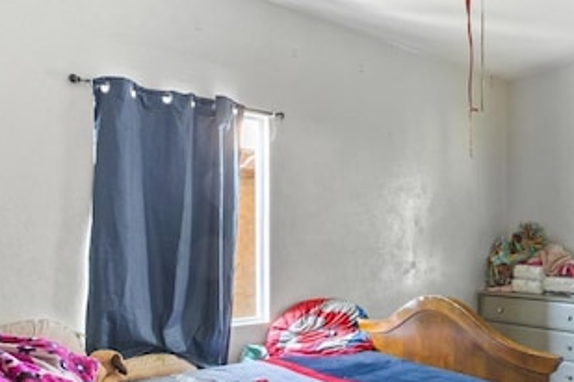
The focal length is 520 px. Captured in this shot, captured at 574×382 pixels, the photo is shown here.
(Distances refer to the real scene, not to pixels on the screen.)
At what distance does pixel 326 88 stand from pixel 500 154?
187 cm

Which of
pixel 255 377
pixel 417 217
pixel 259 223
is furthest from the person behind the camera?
pixel 417 217

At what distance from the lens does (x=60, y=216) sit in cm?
258

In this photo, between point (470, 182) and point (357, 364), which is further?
point (470, 182)

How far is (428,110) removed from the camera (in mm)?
3907

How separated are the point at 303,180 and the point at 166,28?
43.4 inches

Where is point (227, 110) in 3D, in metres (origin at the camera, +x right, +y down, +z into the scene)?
(-0.29, -0.42, 2.95)

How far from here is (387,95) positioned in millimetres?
3704

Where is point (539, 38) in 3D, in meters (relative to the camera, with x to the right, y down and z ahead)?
(1.76, -1.06, 3.47)

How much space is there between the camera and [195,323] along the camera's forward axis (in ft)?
9.12

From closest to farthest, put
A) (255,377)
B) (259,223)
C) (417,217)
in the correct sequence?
(255,377), (259,223), (417,217)

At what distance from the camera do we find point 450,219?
12.9ft

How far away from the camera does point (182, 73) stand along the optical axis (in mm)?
2935

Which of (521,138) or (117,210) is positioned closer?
(117,210)

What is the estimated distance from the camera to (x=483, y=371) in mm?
2239

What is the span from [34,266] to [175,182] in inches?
28.9

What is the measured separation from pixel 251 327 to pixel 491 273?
217 centimetres

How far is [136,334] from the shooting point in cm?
261

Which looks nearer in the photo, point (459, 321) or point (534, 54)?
point (459, 321)

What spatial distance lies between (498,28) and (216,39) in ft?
6.00

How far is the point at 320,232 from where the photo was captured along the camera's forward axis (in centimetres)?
330

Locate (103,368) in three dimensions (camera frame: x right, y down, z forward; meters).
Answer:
(-0.79, 0.79, 2.37)

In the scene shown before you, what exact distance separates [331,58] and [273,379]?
6.96ft
